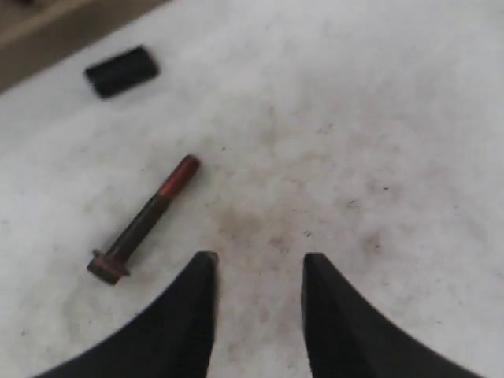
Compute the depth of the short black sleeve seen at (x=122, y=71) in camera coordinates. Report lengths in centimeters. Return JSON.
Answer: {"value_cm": 20.3}
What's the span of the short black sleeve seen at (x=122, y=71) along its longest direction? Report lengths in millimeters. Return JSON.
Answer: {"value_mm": 35}
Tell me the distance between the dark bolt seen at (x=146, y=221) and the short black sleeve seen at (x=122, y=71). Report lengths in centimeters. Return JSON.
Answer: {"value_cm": 7.9}
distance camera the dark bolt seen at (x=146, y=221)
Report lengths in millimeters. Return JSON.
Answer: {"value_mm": 193}
